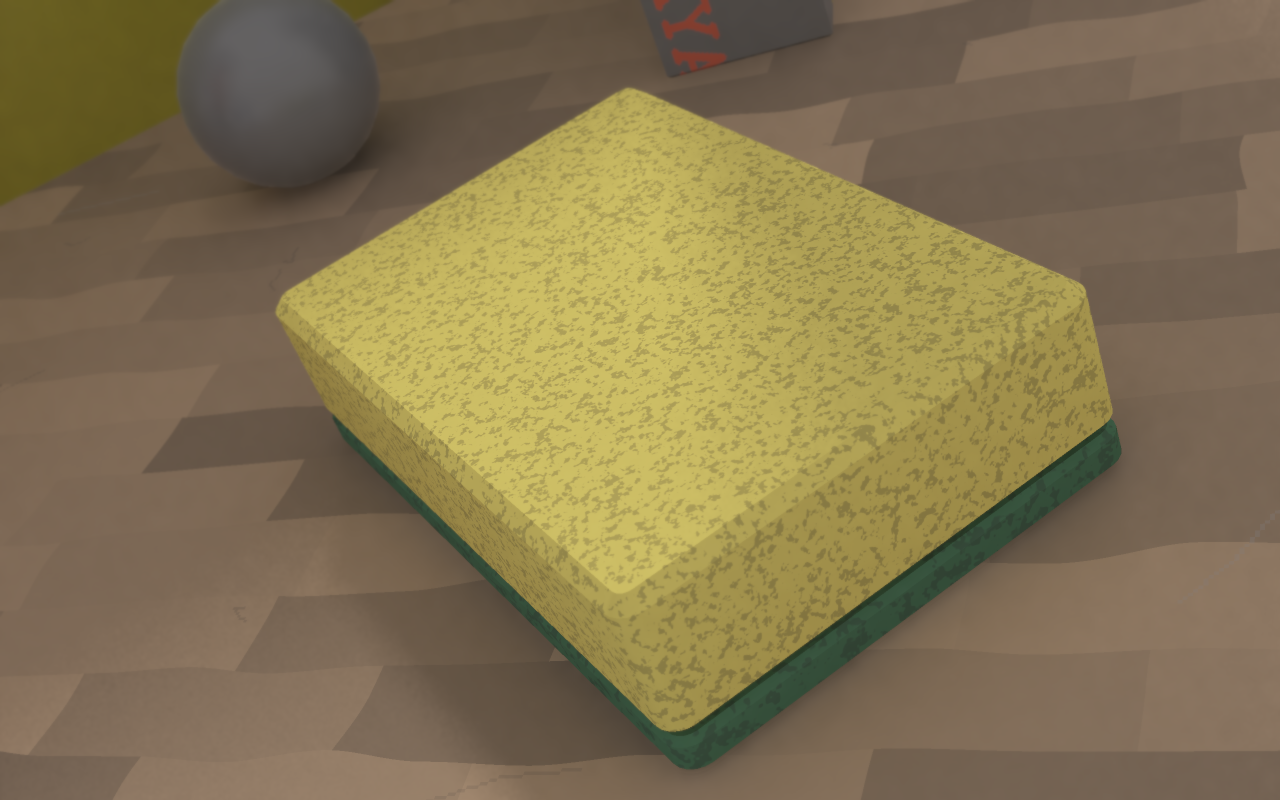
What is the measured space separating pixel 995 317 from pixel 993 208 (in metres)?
0.079

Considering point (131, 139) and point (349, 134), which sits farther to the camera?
point (131, 139)

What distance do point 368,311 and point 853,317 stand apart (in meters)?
0.083

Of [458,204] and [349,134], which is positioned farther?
[349,134]

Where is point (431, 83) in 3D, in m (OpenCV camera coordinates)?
(-0.048, -0.073, 0.420)

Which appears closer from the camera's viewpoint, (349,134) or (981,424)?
(981,424)

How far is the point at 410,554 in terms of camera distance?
0.912ft

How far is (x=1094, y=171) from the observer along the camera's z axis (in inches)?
11.82

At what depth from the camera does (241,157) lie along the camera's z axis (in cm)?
37.7

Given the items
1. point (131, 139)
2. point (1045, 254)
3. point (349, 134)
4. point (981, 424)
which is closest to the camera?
point (981, 424)

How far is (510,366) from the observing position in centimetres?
25.5

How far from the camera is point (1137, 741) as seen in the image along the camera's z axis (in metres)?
0.205

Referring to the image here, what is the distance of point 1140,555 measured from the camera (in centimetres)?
22.8

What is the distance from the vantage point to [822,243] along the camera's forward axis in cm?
25.3

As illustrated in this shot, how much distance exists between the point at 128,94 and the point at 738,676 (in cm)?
29.0

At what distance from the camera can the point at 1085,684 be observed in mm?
214

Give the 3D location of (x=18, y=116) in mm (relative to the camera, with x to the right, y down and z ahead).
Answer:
(-151, -69, 440)

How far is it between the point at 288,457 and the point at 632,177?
0.257ft

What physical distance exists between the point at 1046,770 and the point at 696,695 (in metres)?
0.041

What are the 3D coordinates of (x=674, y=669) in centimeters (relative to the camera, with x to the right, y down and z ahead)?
(0.4, 3.2, 21.3)

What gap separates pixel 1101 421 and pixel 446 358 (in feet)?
0.303

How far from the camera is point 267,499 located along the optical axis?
30.3 centimetres

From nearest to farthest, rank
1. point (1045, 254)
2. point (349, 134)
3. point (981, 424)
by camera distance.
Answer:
1. point (981, 424)
2. point (1045, 254)
3. point (349, 134)
